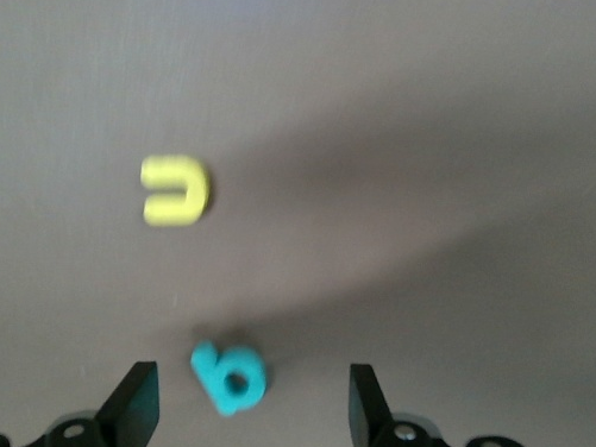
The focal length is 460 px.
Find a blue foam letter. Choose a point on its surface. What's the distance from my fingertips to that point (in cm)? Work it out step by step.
Where the fingertips would meet: at (257, 384), depth ≈ 16.4 cm
Blue foam letter: at (232, 376), depth ≈ 19.5 cm
Forward = object depth − fingertip depth = 19.5 − 16.4 = 3.1 cm
Right of the fingertips ≈ -1.2 cm
Down from the fingertips ≈ 0.8 cm
Total distance = √(forward² + right² + down²) = √(3.1² + (-1.2)² + 0.8²) = 3.4 cm
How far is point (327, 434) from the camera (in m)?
0.204
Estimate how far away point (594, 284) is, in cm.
18.7
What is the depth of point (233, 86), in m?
0.173
